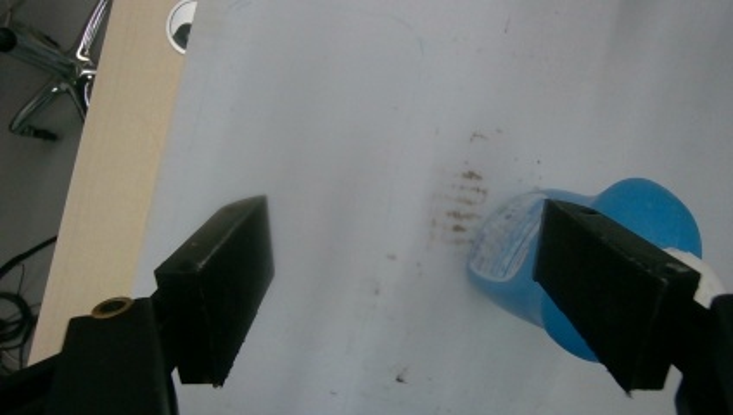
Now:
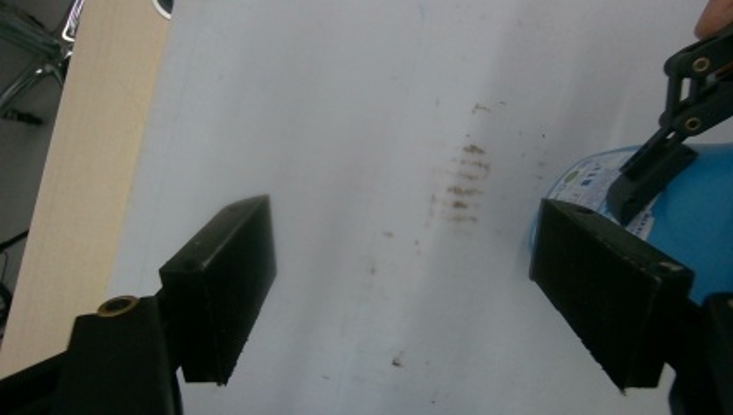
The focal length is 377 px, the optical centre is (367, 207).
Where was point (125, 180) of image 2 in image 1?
[142, 205]
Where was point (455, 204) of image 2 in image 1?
[454, 228]
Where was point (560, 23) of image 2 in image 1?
[553, 54]
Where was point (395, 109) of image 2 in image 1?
[396, 138]
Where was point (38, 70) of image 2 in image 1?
[54, 88]
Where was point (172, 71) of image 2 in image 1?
[186, 104]
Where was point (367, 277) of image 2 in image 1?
[371, 297]
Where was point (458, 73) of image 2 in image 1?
[456, 103]
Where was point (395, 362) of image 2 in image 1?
[398, 378]
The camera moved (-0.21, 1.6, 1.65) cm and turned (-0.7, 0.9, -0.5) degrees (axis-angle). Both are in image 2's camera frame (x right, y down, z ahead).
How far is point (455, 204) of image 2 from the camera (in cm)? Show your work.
Same point in image 1: (454, 228)
Lens distortion: small
With the camera's turn undone = (454, 228) rotated by (0.7, -0.9, 0.5) degrees = (448, 224)
Disparity in y = 224 - 204 = 20 px
Pixels from centre = 224 - 207 = 17 px
Depth = (focal length * move down - pixels from centre * move ahead) / disparity = (377 * 1.6 - 17 * 1.65) / 20 = (603.2 - 28.05) / 20 = 575.15 / 20 = 28.8 cm
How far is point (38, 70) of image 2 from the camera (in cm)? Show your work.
Same point in image 1: (54, 88)
Lens distortion: small
With the camera's turn undone = (54, 88) rotated by (0.7, -0.9, 0.5) degrees = (44, 78)
Disparity in y = 78 - 70 = 8 px, too small to triangulate
Depth by eye ≈ 95.4 cm
